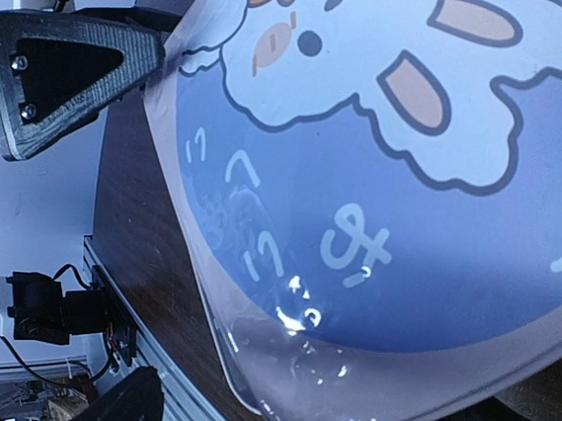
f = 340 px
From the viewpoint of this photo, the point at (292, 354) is 9 centimetres away.
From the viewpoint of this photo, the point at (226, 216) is 10 centimetres away.
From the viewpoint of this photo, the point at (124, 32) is 10 centimetres away.
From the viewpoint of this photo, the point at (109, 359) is 45 centimetres away.
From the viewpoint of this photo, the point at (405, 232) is 6 centimetres away.
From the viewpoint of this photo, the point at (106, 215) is 46 centimetres away.
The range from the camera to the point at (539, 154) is 5 centimetres.
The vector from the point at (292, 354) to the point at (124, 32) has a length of 12 centimetres.
